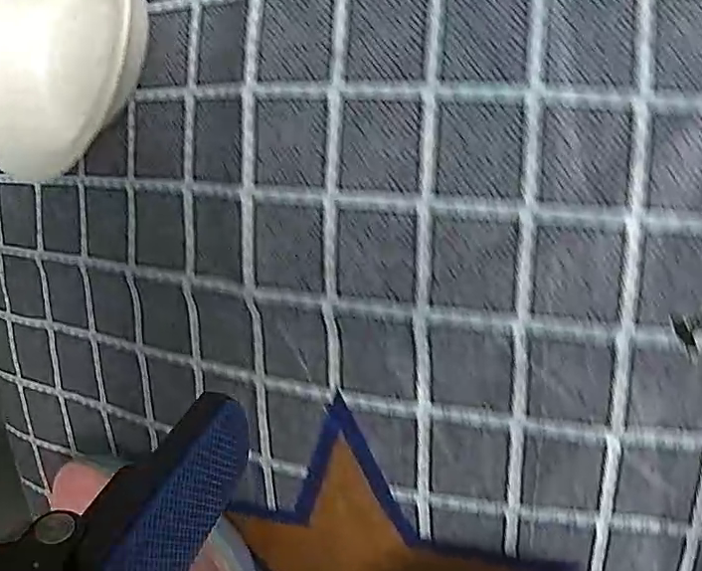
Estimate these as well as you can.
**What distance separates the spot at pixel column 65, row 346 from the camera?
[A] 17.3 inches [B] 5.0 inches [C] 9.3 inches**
[A] 17.3 inches

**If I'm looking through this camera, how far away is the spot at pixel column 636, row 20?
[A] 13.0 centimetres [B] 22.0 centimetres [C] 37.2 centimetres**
[B] 22.0 centimetres

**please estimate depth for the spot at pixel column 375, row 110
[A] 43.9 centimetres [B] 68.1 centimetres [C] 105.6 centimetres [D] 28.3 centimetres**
[D] 28.3 centimetres

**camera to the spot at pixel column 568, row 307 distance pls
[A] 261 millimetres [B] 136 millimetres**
[A] 261 millimetres

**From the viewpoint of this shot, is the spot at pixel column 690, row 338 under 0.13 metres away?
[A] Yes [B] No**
[B] No

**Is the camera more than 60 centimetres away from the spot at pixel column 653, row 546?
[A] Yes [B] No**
[B] No

